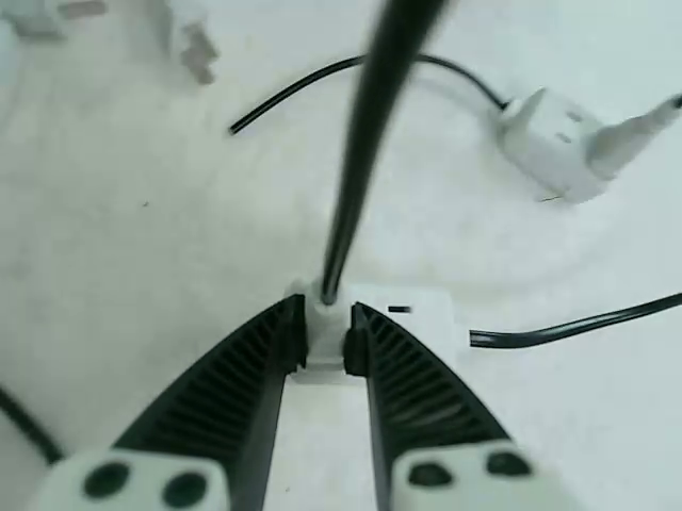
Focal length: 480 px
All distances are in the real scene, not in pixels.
The straight-line distance between pixel (265, 127) and pixel (671, 384) is 21.4 centimetres.
The camera depth at pixel (596, 52) is 25.7 centimetres.
From the lens, pixel (566, 261) is about 22.1 centimetres away.
